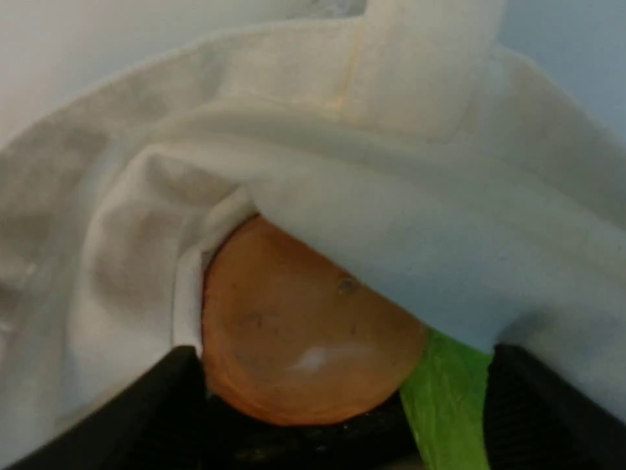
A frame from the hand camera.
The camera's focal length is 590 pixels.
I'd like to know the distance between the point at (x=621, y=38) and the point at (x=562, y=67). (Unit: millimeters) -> 26
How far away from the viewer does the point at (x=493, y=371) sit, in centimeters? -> 11.2
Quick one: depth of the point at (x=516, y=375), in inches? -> 3.9
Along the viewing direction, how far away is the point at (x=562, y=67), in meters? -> 0.228
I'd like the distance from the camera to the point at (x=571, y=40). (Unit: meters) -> 0.228
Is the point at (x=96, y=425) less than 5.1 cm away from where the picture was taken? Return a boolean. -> false
